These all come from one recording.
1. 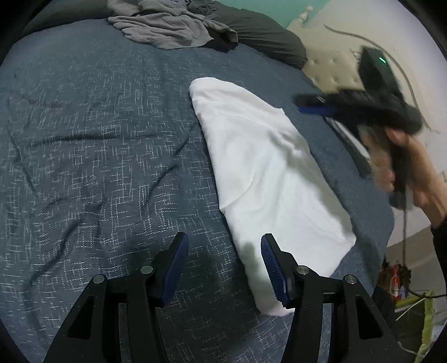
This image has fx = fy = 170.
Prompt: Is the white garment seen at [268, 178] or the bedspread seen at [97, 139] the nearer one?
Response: the bedspread

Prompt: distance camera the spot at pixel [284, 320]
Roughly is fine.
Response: 138 millimeters

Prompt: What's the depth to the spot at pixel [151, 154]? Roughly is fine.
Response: 168 millimeters

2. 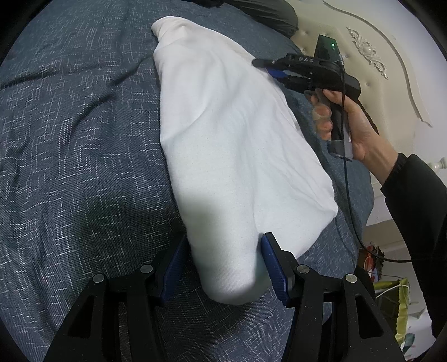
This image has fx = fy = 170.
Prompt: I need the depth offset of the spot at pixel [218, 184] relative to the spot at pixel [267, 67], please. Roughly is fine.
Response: -108 millimeters

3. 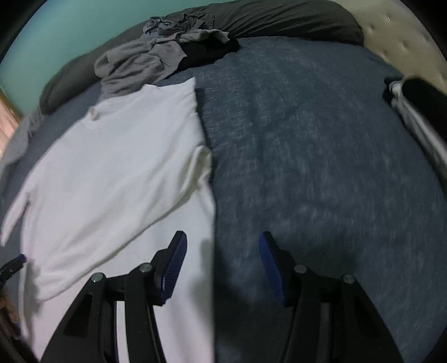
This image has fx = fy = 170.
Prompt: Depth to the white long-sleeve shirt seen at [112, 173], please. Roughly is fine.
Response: 198 millimeters

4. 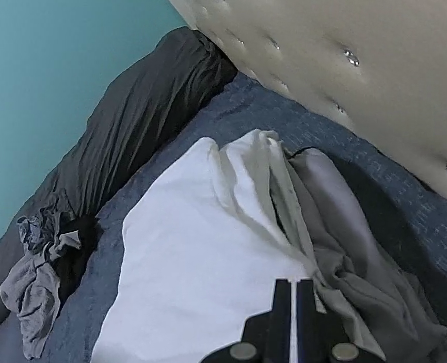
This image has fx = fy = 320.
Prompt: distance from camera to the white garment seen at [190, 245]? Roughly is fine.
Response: 223 millimeters

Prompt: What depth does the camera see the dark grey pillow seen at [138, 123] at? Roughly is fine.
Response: 898 millimeters

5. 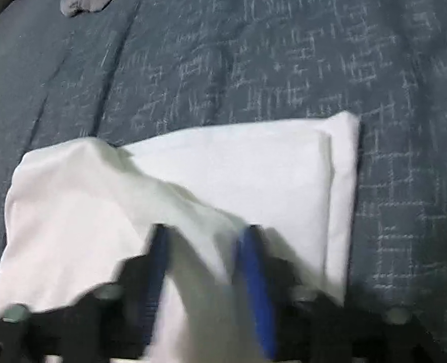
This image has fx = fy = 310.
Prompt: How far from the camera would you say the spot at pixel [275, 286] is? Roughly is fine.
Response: 88 millimeters

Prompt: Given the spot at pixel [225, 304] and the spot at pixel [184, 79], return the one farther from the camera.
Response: the spot at pixel [184, 79]

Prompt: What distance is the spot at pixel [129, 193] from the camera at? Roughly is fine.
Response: 150 millimeters

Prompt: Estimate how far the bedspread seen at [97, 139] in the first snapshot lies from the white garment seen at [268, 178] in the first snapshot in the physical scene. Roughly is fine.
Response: 211 millimeters

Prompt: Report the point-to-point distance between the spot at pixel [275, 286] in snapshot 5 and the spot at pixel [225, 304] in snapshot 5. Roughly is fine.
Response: 34 millimeters

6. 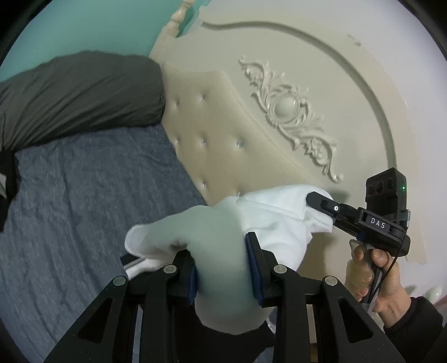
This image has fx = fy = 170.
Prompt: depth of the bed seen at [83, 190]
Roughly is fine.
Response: 370 millimeters

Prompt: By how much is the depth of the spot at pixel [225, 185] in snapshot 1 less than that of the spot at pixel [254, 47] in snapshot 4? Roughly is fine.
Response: 357 millimeters

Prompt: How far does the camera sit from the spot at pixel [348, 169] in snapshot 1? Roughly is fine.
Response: 452 millimeters

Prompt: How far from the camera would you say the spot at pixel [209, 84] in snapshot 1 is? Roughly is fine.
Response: 230 millimeters

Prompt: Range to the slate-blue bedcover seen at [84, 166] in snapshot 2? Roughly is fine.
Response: 86 millimeters

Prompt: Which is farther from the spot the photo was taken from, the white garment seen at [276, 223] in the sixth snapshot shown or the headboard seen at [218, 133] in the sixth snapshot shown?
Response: the headboard

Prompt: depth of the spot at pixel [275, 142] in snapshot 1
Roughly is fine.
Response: 258 millimeters

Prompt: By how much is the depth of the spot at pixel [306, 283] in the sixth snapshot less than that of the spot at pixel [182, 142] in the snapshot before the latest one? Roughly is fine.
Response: 98 millimeters

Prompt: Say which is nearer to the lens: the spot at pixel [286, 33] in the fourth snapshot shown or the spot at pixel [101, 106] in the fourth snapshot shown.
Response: the spot at pixel [286, 33] in the fourth snapshot shown

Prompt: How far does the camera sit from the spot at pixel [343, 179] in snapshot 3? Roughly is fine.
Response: 146 millimeters

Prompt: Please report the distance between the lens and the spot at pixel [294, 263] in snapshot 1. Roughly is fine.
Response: 82 millimeters

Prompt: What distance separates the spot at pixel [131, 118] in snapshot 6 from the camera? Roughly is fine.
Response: 508 millimeters

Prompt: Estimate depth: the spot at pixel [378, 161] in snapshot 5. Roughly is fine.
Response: 118 millimeters

